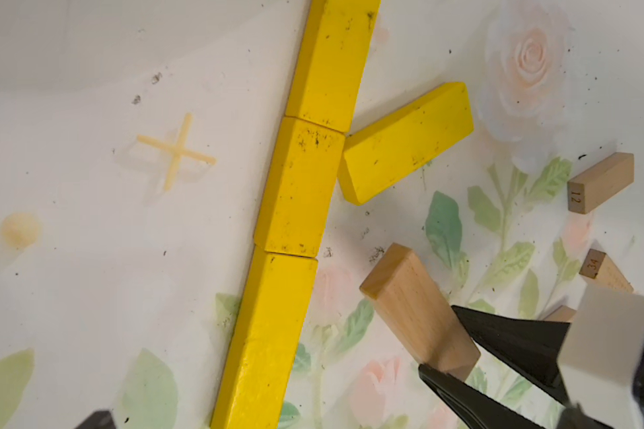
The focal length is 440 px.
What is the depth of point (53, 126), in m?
0.165
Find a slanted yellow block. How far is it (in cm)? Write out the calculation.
Pixel: (406, 142)
Opposite edges: (388, 115), (421, 167)
Size in pixels = √((421 − 388)² + (167 − 115)²) = 62 px
Physical size ≈ 3.4 cm
Distance from the camera = focal length × physical size ÷ size in pixels = 440 × 3.4 ÷ 62 = 24.1 cm
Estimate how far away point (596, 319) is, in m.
0.138
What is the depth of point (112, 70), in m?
0.173
